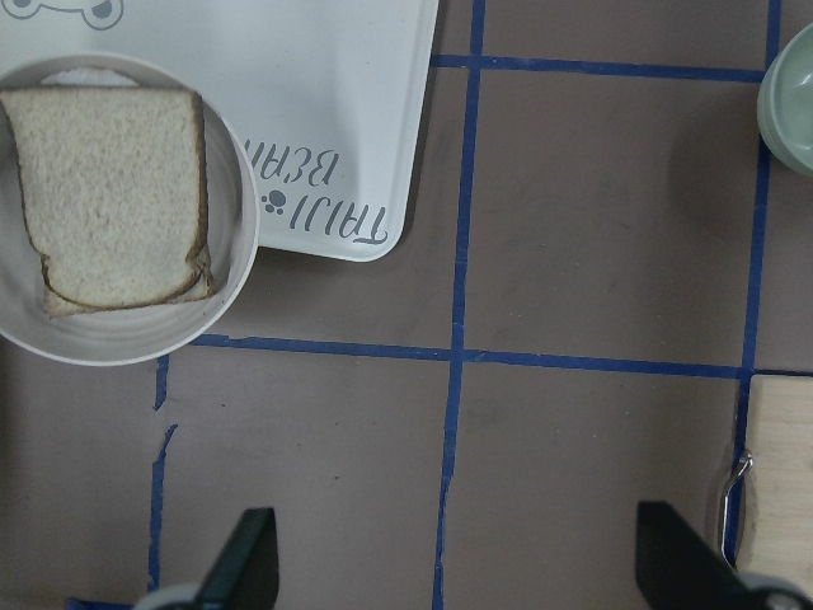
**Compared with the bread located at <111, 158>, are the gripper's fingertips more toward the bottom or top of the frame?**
Bottom.

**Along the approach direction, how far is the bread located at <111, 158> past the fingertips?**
Roughly 22.5 centimeters.

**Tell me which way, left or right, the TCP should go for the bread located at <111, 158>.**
Left.

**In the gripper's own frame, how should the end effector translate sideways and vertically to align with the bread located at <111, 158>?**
Left by 20.0 centimeters, up by 12.6 centimeters.

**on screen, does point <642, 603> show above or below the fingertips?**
Below.

